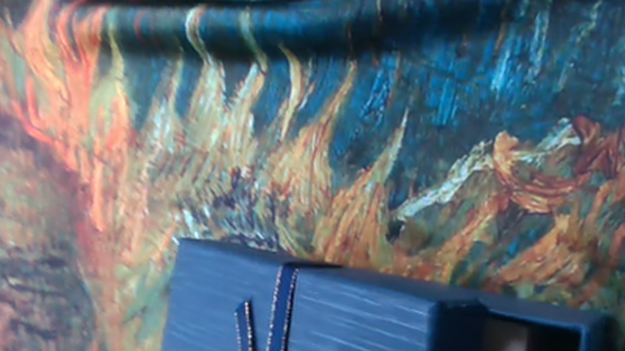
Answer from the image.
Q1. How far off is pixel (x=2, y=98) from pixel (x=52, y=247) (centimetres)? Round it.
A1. roughly 12 centimetres

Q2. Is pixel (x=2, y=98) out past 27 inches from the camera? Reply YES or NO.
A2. NO

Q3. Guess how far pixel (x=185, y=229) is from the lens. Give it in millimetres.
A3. roughly 416 millimetres

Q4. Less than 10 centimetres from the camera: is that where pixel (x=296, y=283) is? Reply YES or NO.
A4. NO

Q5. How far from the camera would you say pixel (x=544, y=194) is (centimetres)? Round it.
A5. roughly 33 centimetres

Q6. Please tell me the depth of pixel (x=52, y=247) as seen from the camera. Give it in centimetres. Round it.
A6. roughly 46 centimetres

